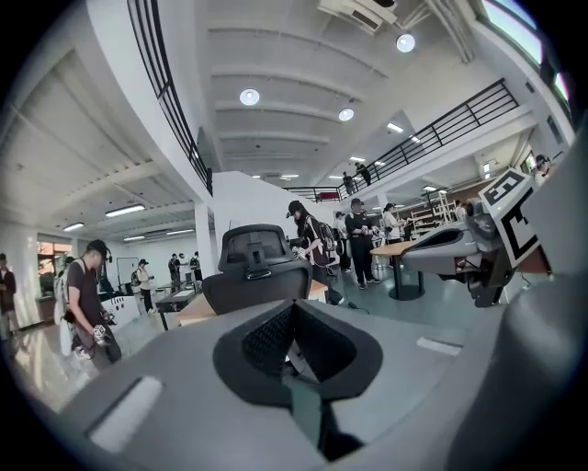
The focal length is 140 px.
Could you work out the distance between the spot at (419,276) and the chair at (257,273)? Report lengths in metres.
2.23

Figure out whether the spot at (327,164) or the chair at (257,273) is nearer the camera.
chair at (257,273)

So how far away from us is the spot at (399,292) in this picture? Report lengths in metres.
1.63

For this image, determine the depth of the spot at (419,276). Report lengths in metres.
1.53

